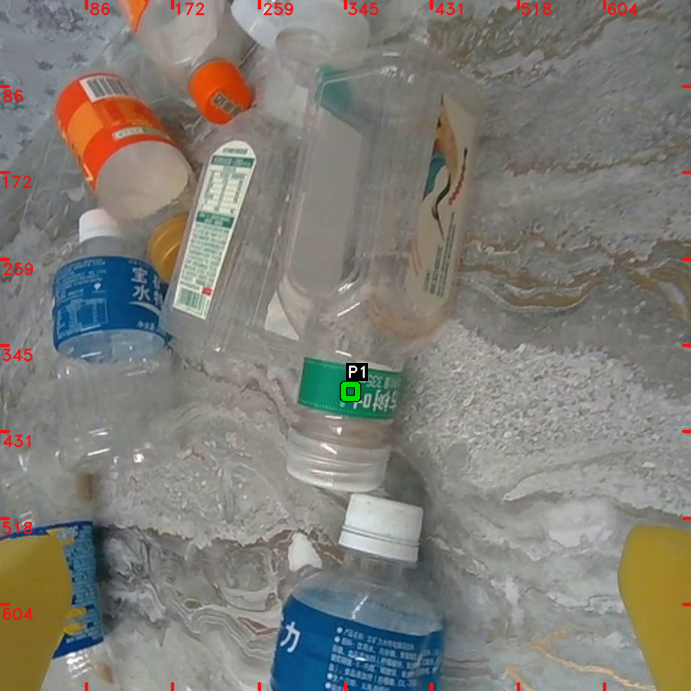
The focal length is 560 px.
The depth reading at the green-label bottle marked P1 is 0.21 meters.
